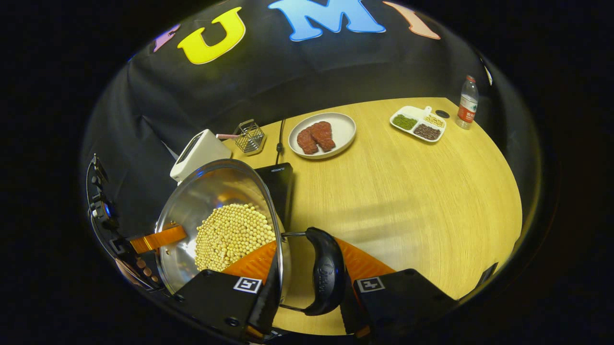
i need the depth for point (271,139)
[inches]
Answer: 21
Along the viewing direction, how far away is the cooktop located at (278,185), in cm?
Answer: 32
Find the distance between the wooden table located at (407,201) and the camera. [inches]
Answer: 10
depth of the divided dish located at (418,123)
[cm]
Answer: 34
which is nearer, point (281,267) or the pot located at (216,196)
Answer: point (281,267)
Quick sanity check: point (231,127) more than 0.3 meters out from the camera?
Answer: Yes.
